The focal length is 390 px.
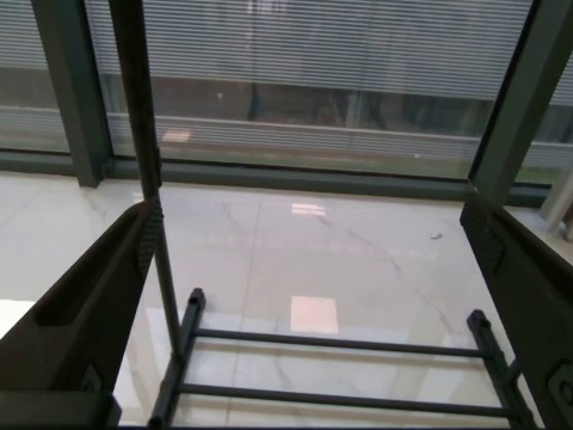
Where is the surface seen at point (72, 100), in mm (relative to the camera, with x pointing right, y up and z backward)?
(-709, 377, -1261)

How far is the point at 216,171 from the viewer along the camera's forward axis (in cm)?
149.2

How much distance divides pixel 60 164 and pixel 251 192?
743mm

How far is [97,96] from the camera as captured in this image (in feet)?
4.476

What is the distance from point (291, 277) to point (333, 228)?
0.279 metres

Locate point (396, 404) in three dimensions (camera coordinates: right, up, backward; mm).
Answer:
(230, -397, -814)

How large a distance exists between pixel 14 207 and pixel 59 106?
37.7 cm

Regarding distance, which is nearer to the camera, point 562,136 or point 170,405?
point 170,405

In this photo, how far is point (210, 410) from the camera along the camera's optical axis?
0.789m

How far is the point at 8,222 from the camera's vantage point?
123.0cm

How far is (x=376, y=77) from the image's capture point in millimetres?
1351

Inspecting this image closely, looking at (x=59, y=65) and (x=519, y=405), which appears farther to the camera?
(x=59, y=65)

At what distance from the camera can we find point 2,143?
1.497 metres

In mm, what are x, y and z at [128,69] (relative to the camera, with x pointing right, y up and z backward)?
(-179, 164, -433)

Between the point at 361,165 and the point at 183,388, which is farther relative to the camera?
the point at 361,165

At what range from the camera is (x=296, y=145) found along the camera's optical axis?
1497 millimetres

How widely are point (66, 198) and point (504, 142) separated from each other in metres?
1.564

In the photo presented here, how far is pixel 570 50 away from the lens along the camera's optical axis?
1142mm

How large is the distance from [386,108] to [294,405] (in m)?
1.048

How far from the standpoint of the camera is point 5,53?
4.277ft

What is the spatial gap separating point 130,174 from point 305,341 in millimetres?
953
